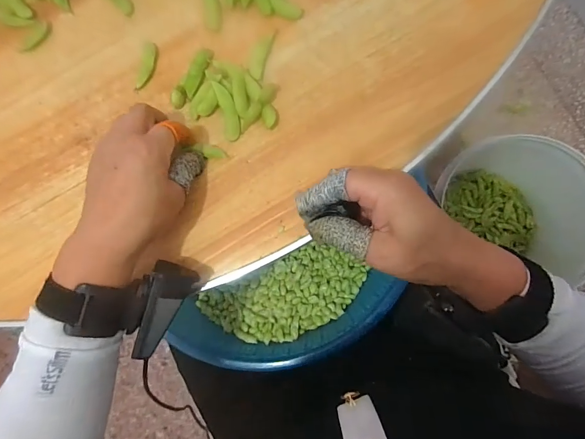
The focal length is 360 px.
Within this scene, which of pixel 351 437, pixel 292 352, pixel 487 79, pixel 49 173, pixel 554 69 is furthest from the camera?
pixel 554 69

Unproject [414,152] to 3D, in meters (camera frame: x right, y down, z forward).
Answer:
(0.105, -0.058, 0.310)

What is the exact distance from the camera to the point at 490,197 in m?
0.884

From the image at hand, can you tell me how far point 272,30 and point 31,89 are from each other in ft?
0.811

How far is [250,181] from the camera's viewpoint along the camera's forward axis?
1.072 ft

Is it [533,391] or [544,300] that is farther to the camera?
[533,391]

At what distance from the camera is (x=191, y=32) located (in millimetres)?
350

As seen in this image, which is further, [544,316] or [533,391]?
[533,391]

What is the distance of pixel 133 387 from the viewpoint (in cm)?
109.3

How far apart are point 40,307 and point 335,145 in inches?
9.96

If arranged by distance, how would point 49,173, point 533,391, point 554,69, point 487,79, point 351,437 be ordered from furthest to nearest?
point 554,69, point 49,173, point 487,79, point 533,391, point 351,437

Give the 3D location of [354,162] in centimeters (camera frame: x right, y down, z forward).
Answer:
(5.3, -4.9, 31.4)

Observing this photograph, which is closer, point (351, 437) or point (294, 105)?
point (351, 437)

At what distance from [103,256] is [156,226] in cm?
4.1

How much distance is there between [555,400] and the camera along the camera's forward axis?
264 millimetres

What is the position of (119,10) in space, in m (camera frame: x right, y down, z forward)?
(-0.171, -0.207, 0.364)

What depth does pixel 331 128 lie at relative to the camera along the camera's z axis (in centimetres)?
32.4

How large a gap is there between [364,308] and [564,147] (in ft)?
1.967

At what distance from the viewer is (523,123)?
3.482ft

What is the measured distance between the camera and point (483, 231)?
86.9 centimetres

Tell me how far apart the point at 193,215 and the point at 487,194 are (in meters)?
0.794

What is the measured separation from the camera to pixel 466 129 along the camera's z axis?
108.6 centimetres

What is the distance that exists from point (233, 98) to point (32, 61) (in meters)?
0.216
